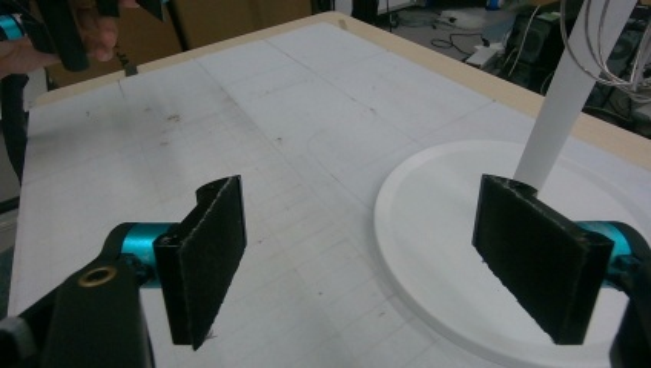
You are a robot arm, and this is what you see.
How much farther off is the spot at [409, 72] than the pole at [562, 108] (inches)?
approx. 11.3 in
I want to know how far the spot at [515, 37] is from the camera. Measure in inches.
approx. 56.6 in
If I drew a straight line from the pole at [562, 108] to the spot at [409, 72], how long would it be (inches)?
approx. 12.2 in
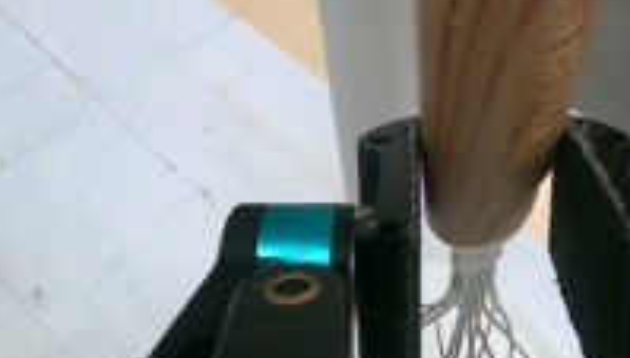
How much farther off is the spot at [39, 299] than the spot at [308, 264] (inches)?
approx. 15.2 in
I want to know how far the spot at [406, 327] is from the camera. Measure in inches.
approx. 3.1 in
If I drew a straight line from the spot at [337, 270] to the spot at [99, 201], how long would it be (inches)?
approx. 17.7 in
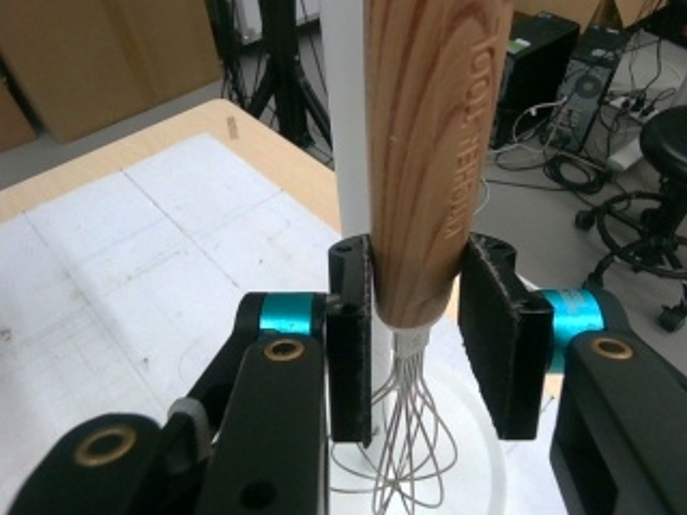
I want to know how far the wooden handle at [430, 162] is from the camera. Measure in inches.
approx. 3.3 in
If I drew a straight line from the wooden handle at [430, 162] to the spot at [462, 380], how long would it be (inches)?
approx. 14.3 in
